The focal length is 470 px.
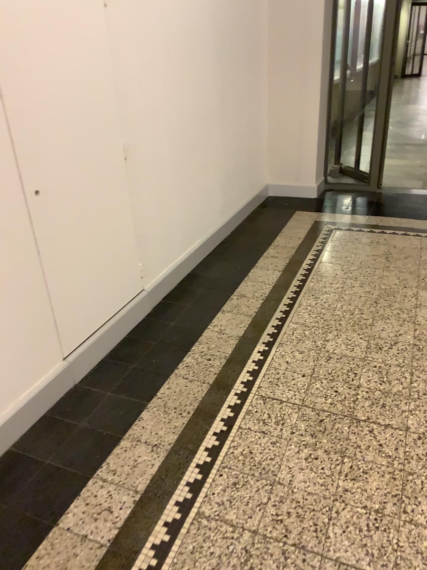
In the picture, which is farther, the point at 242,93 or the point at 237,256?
the point at 242,93

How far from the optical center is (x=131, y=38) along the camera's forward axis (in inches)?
87.5

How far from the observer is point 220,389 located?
205 centimetres

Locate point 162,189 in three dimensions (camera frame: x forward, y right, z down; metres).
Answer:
(2.73, -0.29, -0.52)

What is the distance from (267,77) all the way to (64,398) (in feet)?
10.5

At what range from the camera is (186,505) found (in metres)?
1.53

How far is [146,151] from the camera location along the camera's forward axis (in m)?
2.52

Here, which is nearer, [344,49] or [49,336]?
[49,336]

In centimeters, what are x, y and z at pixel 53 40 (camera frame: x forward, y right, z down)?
(176, -60, -89)

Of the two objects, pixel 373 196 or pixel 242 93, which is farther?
pixel 373 196

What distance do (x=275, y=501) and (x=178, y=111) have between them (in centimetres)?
214

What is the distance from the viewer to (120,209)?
7.70 ft

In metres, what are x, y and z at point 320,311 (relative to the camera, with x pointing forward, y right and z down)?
(2.61, 0.60, 0.18)

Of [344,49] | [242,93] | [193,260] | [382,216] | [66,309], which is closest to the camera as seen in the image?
[66,309]

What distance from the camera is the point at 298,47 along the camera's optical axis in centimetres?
397

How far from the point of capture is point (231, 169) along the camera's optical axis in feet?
12.0

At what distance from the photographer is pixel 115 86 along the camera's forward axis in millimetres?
2166

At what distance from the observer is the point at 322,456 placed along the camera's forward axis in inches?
66.5

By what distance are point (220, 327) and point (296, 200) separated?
231 cm

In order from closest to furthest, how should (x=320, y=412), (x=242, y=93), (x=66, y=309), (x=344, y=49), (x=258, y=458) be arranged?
(x=258, y=458)
(x=320, y=412)
(x=66, y=309)
(x=242, y=93)
(x=344, y=49)

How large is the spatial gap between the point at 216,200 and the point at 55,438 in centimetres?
213

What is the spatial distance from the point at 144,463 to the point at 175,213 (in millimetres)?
1633

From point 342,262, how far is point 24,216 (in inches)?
83.1
